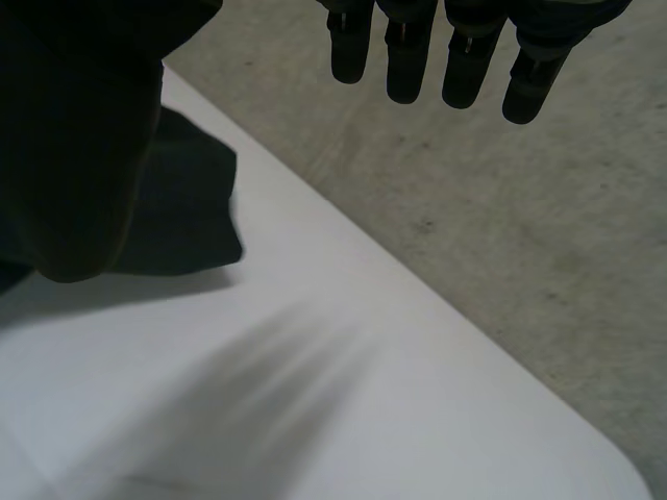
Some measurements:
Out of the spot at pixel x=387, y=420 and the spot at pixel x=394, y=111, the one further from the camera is the spot at pixel x=394, y=111.
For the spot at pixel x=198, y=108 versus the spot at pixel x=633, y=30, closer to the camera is the spot at pixel x=633, y=30.
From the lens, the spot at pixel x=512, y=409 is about 495 mm away.
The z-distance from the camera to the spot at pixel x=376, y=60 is 625 mm.
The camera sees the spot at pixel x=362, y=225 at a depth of 684 mm.
